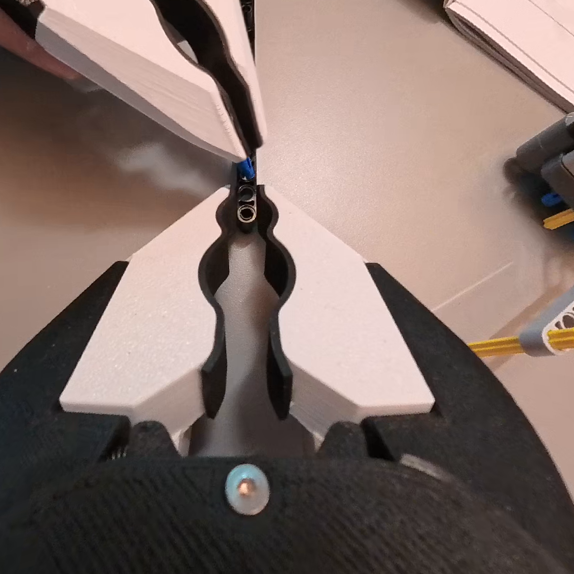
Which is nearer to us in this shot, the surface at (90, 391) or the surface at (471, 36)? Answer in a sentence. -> Of the surface at (90, 391) and the surface at (471, 36), the camera is closer to the surface at (90, 391).
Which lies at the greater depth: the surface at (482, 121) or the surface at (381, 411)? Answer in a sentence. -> Of the surface at (482, 121) and the surface at (381, 411), the more remote from the camera is the surface at (482, 121).
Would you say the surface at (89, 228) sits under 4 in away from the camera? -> no
